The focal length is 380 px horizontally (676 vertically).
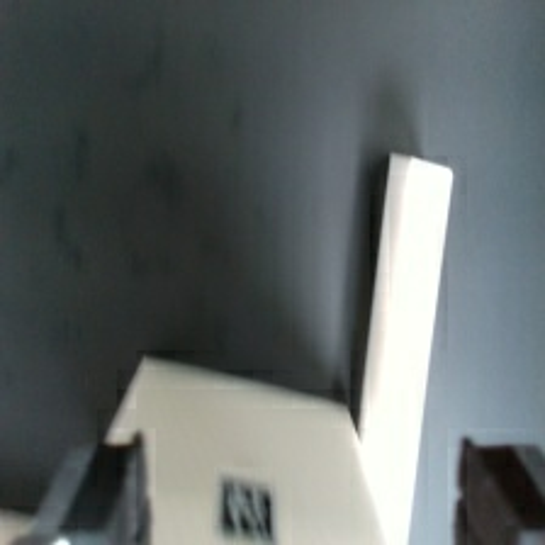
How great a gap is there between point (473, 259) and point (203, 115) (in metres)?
0.161

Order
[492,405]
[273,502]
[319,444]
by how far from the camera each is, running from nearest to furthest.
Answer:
[273,502]
[319,444]
[492,405]

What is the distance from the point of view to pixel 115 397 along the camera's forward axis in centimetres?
22.2

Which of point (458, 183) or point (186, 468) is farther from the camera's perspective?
point (458, 183)

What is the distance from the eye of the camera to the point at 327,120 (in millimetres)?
212

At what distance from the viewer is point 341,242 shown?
0.720 ft

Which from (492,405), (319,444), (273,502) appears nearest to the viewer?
(273,502)

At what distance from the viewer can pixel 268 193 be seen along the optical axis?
214mm

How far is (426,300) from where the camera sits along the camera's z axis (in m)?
0.197

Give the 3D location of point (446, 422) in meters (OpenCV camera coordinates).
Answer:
(0.104, 0.053, 0.235)

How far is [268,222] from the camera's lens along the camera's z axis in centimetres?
21.6

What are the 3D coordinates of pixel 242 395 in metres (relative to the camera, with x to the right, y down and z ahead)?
(-0.019, 0.039, 0.212)

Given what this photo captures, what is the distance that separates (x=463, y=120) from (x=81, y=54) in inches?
8.19

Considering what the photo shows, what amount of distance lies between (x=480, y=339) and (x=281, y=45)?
15.2 centimetres

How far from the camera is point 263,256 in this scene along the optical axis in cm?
21.8

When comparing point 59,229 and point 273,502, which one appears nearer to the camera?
point 273,502

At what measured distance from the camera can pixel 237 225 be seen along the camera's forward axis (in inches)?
8.48

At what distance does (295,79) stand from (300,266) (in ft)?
0.192

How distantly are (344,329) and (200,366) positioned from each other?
0.084 m

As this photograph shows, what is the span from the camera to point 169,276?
0.216m

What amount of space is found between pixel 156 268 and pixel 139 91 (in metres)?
0.055

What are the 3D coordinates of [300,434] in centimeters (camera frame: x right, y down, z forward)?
(1.2, 4.7, 19.3)

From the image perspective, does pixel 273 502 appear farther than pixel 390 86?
No
